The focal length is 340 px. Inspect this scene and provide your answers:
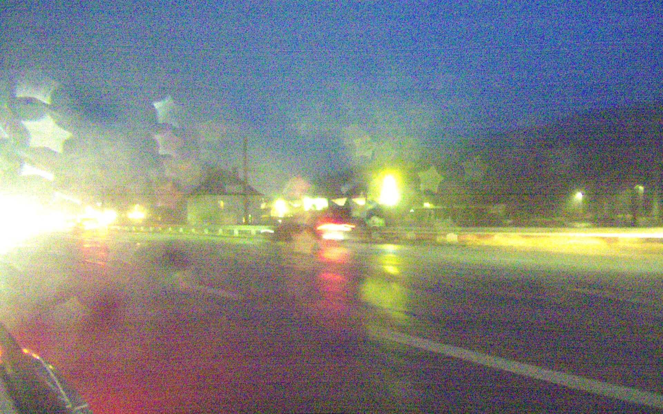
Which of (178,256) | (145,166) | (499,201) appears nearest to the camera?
(145,166)

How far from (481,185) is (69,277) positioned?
53.4 metres

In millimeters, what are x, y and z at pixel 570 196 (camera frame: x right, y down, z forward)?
(53859, -1976, 75890)

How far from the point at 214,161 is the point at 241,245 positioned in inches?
601

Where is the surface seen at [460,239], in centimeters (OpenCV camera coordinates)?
(651, 158, 1670)

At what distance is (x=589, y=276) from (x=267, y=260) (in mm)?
8251

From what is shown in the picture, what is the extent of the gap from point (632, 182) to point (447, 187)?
28.2 metres

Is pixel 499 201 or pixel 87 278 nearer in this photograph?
pixel 87 278

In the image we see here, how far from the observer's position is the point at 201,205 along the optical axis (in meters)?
76.2

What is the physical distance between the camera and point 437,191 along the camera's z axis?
55890 mm

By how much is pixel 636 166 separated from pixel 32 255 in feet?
139

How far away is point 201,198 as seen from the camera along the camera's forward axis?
250 feet

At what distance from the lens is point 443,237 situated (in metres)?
15.9

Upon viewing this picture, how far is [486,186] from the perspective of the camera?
172 ft

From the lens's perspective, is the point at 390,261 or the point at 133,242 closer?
the point at 390,261

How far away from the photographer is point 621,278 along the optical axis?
6956 mm

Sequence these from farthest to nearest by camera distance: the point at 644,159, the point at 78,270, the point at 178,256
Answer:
the point at 644,159 > the point at 178,256 > the point at 78,270

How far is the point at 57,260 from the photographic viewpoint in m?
12.0

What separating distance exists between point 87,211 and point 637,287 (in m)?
54.0

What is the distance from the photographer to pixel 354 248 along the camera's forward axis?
14386 mm

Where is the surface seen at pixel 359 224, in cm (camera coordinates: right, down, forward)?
(148, 78, 1517)

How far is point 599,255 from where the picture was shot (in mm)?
10335

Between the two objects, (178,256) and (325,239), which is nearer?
(178,256)
